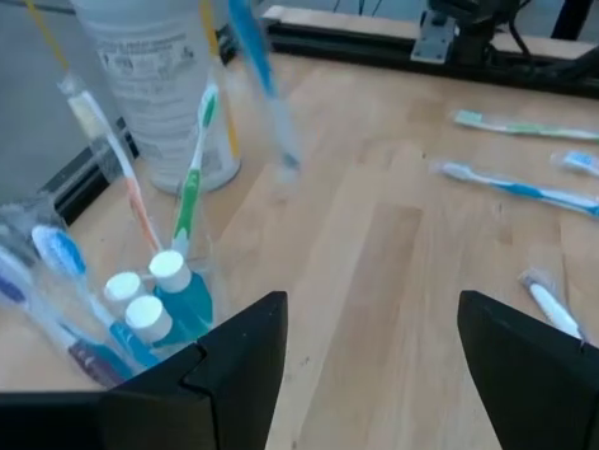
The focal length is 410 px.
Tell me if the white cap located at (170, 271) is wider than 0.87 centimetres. Yes.
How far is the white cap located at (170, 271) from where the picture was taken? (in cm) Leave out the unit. 26.7
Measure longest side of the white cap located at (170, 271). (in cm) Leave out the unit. 2.9
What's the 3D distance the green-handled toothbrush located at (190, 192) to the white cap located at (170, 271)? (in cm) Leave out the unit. 6.3
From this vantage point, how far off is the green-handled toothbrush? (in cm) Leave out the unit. 29.8
